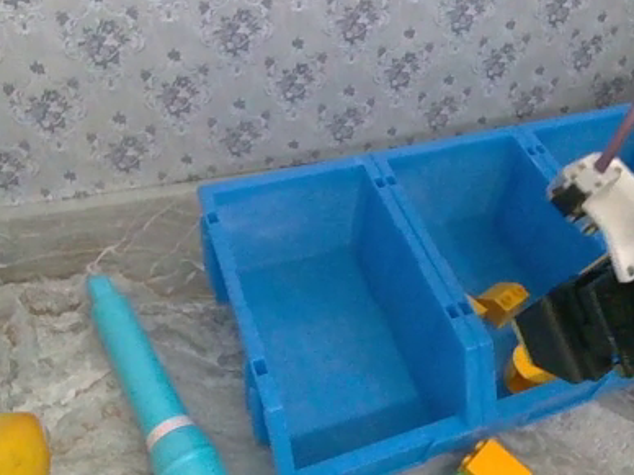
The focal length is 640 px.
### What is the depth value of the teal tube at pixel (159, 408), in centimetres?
48.2

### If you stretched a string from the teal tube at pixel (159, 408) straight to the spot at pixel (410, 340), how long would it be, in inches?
8.0

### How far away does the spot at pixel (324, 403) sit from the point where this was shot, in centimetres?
52.7

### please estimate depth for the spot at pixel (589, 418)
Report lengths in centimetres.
53.2

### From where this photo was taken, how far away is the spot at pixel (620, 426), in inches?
20.8

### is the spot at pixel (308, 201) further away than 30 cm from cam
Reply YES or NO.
YES

